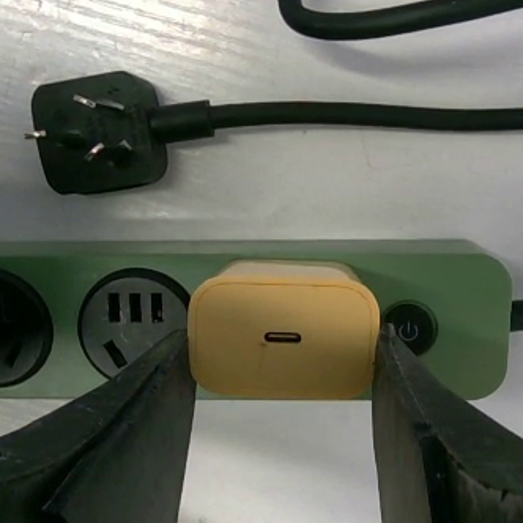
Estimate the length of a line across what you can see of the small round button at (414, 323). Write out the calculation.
True size ≈ 1.6 cm
Edge pixels: (395, 304), (433, 342)
Size in the image = √((433 − 395)² + (342 − 304)²) = 54 px
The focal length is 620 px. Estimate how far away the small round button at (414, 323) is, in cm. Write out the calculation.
Distance = focal length × true size / size in the image = 620 × 1.6 / 54 = 18.4 cm
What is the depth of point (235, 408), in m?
0.222
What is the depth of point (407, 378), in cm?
11.1
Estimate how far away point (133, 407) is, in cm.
9.7
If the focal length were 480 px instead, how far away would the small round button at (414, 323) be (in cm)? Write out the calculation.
Distance = focal length × true size / size in the image = 480 × 1.6 / 54 = 14.2 cm
